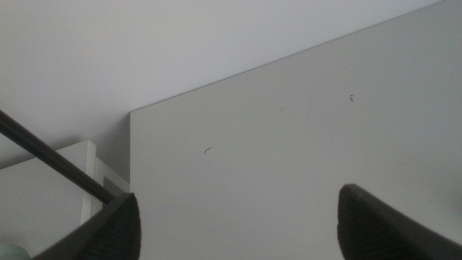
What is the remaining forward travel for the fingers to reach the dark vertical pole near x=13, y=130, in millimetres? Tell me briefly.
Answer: Looks like 220 millimeters.
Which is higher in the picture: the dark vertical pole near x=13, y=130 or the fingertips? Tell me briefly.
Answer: The dark vertical pole near x=13, y=130 is higher in the picture.
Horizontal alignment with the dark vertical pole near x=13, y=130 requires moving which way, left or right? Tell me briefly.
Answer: Left.
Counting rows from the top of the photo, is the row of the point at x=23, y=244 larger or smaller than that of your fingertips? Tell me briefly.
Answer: The row number is larger for the point at x=23, y=244.
